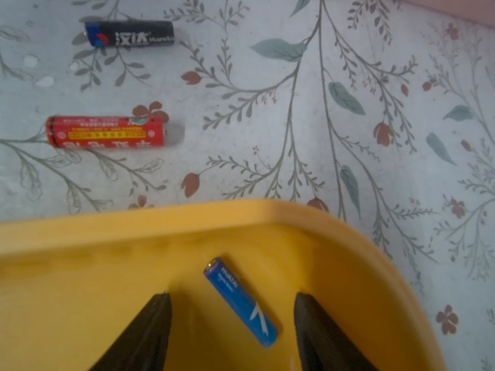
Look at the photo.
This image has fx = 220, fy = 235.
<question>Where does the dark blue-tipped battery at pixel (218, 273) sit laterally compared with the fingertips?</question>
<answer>left 0.3 in</answer>
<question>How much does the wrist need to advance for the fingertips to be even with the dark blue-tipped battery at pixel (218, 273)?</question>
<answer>0.4 in</answer>
